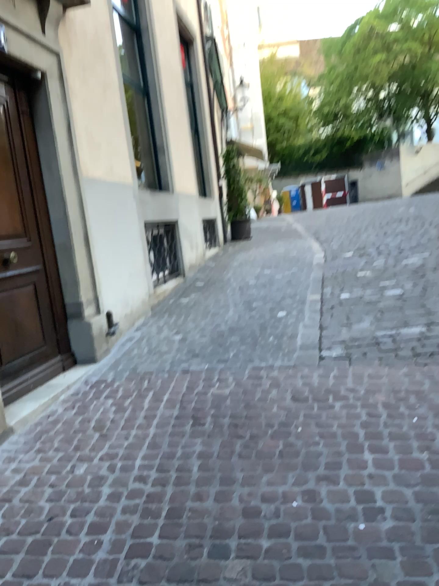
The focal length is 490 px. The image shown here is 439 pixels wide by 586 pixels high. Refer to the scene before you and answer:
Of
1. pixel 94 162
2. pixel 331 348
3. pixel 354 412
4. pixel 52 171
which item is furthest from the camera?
pixel 94 162

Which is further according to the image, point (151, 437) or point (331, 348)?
point (331, 348)

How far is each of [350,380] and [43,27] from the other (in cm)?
343

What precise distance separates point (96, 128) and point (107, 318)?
1.73 metres

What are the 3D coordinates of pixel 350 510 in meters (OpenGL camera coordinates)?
(0.50, -0.86, -1.87)

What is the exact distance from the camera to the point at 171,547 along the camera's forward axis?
1.80 meters

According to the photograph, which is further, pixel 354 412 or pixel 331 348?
pixel 331 348

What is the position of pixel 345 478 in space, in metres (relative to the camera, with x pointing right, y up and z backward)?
(0.54, -0.81, -2.07)

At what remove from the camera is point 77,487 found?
2.26 m

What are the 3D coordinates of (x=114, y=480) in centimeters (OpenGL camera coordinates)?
(-49, -91, -229)

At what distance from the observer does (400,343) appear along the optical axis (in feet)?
11.5

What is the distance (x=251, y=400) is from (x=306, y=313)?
5.90ft

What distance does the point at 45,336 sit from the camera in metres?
3.73

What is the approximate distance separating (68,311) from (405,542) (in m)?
3.04

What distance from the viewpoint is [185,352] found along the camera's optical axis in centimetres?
399

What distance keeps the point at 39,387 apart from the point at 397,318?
9.34ft

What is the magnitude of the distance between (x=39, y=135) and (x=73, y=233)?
796mm

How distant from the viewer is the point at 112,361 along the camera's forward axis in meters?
3.97

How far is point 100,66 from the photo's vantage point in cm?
451

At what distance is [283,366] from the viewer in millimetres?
3434

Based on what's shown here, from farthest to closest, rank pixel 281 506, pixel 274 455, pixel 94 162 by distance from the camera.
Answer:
1. pixel 94 162
2. pixel 274 455
3. pixel 281 506

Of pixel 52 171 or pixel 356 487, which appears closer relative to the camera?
pixel 356 487

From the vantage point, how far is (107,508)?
2.10 meters
